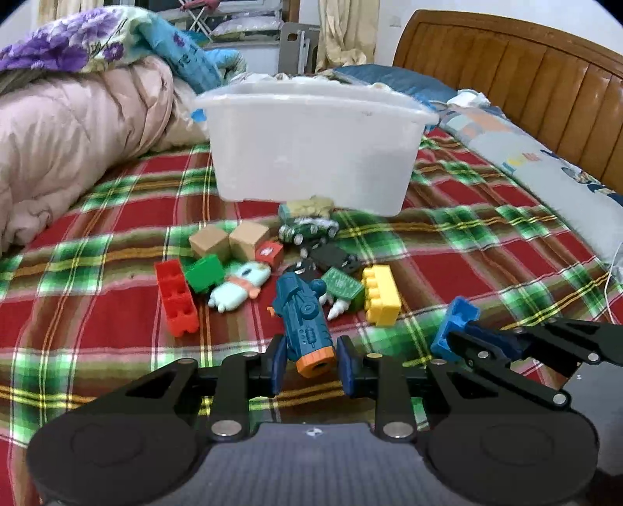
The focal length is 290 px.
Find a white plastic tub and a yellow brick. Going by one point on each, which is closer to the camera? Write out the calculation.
White plastic tub: at (311, 152), depth: about 29.4 cm
Yellow brick: at (379, 293), depth: about 21.7 cm
Comparison: 21.7 < 29.4
Closer to the camera: yellow brick
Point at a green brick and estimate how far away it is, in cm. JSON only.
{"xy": [205, 272], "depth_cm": 22.3}
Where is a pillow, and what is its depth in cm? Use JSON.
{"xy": [545, 171], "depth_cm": 46.8}
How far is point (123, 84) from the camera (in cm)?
33.3
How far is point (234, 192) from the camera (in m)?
0.341
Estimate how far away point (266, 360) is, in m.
0.107
